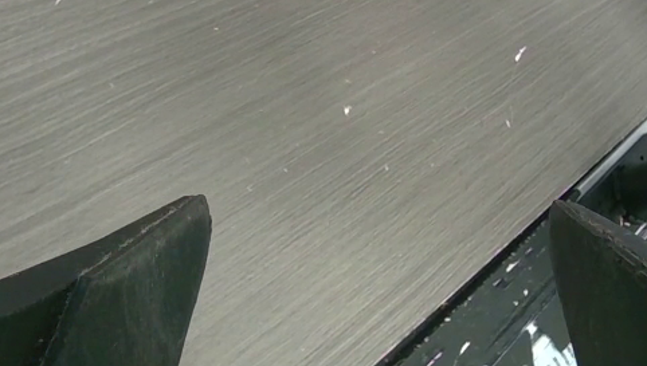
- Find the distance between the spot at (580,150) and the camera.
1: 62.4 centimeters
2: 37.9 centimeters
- 1: 62.4 centimeters
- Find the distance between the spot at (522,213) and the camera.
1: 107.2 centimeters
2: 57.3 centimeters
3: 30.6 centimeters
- 2: 57.3 centimeters
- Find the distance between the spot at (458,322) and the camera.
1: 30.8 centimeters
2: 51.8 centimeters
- 2: 51.8 centimeters
